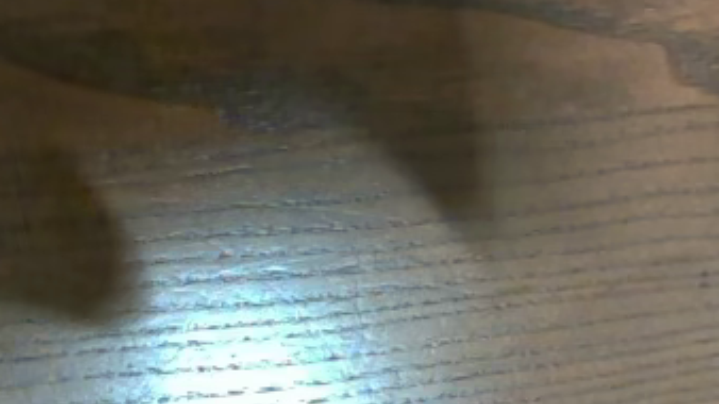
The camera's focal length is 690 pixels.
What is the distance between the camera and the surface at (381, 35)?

11.1 centimeters.

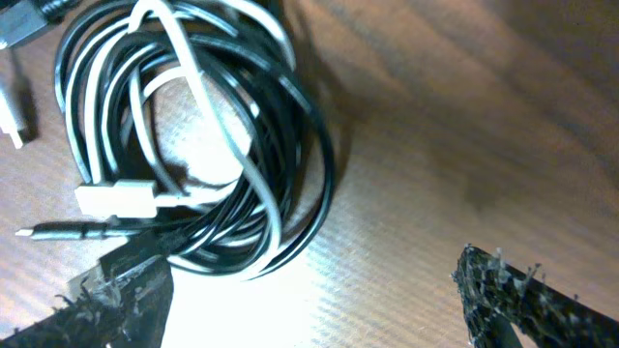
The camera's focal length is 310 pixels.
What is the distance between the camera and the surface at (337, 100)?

11.3 centimeters.

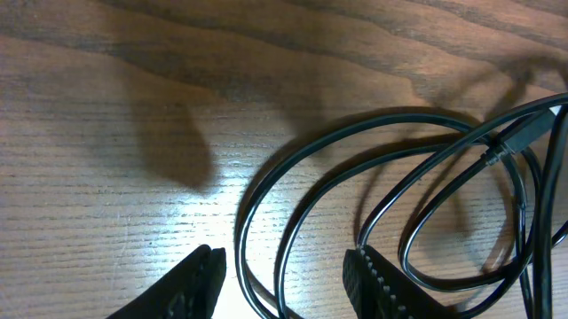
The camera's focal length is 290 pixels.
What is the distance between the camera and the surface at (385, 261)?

8.0 centimeters.

